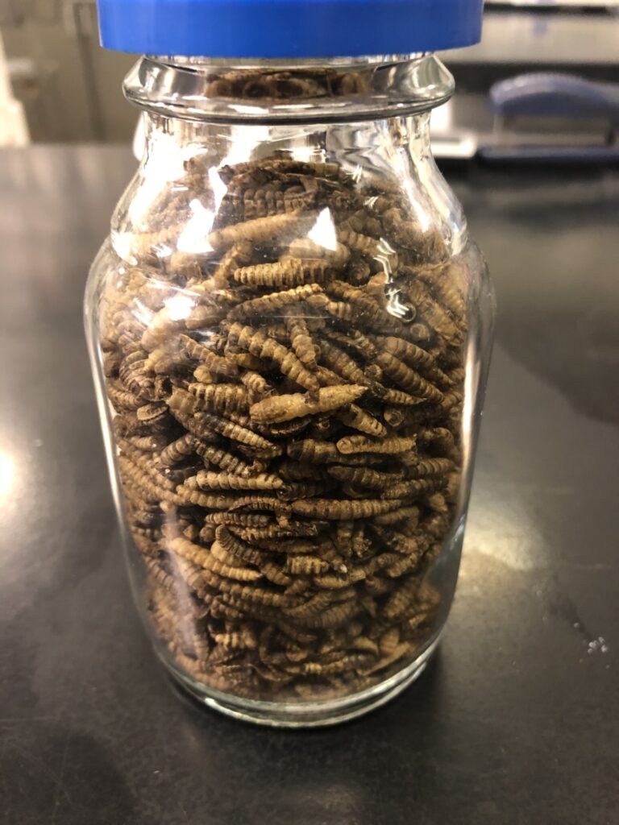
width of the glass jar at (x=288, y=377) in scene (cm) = 8.0
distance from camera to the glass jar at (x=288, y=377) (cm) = 20.9
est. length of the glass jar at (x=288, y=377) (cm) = 13.7
